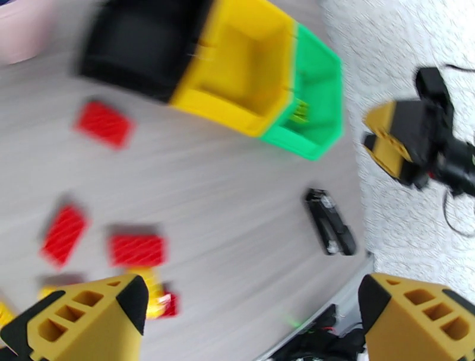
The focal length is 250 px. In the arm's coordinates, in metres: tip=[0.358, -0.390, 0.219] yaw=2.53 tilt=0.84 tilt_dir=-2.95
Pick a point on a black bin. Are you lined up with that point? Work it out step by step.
Black bin: pixel (141, 43)
Going straight down, the gripper lands at: (131, 232)
Error right in the picture ~ -0.013 m, after correcting for the viewing angle (in raw pixels, the point is right of the landing spot)
Error up in the picture ~ 0.224 m
Picture right, in the arm's axes = (cos(yaw), sin(yaw)) = (cos(2.53), sin(2.53)) = (-0.819, 0.574)
Picture up, in the arm's axes = (-sin(yaw), cos(yaw)) = (-0.574, -0.819)
Move = error right * picture right + error up * picture up = -0.013 * (-0.819, 0.574) + 0.224 * (-0.574, -0.819) = (-0.118, -0.191) m
Target = tip + move = (0.358, -0.390) + (-0.118, -0.191) = (0.240, -0.581) m
Length of the move = sqrt((-0.118)**2 + (-0.191)**2) = 0.225 m
Lined up (within 0.02 m)? 0.225 >= 0.02, so no
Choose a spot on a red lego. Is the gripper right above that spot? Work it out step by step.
Red lego: pixel (101, 122)
Going straight down, the gripper lands at: (131, 232)
Error right in the picture ~ -0.044 m
Error up in the picture ~ 0.113 m
Picture right, in the arm's axes = (cos(yaw), sin(yaw)) = (cos(2.53), sin(2.53)) = (-0.819, 0.574)
Picture up, in the arm's axes = (-sin(yaw), cos(yaw)) = (-0.574, -0.819)
Move = error right * picture right + error up * picture up = -0.044 * (-0.819, 0.574) + 0.113 * (-0.574, -0.819) = (-0.029, -0.118) m
Target = tip + move = (0.358, -0.390) + (-0.029, -0.118) = (0.329, -0.508) m
Length of the move = sqrt((-0.029)**2 + (-0.118)**2) = 0.122 m
Lined up (within 0.02 m)? 0.122 >= 0.02, so no
